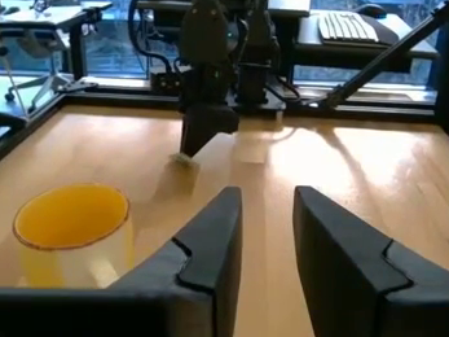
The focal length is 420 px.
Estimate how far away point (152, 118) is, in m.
0.770
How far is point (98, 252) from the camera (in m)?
0.297
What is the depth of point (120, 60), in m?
3.224
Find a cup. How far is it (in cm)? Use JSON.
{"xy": [71, 223], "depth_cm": 35.0}
